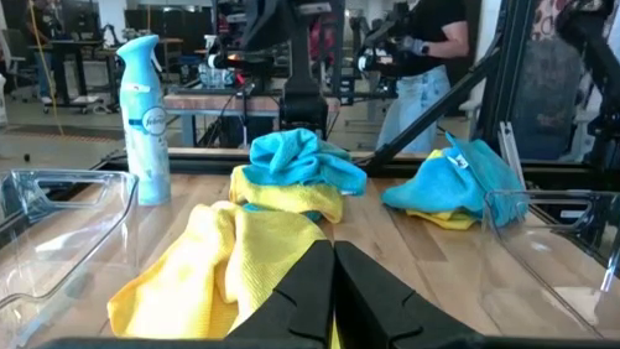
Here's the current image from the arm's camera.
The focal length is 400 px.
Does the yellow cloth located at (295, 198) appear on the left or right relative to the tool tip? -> left
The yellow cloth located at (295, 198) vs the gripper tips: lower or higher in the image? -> higher
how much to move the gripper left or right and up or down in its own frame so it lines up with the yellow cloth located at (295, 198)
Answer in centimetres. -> 2 left / 14 down
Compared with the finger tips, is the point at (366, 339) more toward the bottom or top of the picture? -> bottom
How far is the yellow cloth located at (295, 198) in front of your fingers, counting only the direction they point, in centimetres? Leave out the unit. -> 43
